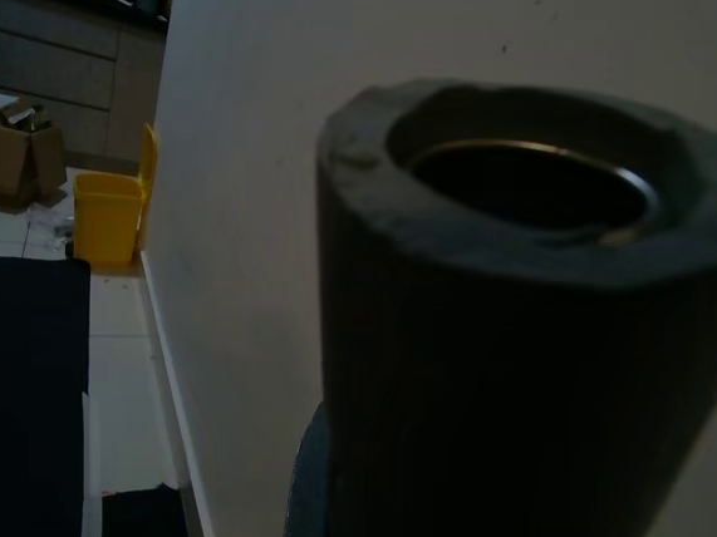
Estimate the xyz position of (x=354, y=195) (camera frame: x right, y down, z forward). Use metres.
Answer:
(-0.001, -0.010, 0.072)

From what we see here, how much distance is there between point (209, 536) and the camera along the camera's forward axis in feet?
2.716

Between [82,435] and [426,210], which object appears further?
[82,435]

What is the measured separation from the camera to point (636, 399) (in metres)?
0.072

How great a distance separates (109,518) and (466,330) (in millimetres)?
1030

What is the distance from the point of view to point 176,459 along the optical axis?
1.007 metres

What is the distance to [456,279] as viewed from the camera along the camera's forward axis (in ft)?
0.211

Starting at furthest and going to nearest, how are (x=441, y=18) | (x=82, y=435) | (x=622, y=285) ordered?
(x=82, y=435) → (x=441, y=18) → (x=622, y=285)

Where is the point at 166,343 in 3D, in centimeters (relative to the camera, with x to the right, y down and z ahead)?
(-45.1, 17.5, 119.9)

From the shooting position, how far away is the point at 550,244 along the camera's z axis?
6.8cm

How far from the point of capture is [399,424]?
7.3 cm

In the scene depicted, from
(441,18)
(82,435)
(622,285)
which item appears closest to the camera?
(622,285)

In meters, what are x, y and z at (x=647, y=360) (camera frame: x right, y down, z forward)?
(0.039, 0.012, 0.069)

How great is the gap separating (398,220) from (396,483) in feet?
0.129

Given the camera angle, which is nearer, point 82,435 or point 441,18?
point 441,18

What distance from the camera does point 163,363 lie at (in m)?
1.170

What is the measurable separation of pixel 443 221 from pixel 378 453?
0.118ft

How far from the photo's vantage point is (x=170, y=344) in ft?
3.831

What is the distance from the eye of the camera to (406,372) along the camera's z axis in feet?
0.230

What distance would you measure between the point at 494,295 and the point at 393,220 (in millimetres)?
16

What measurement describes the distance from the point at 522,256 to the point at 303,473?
0.174 feet

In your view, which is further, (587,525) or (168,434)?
(168,434)
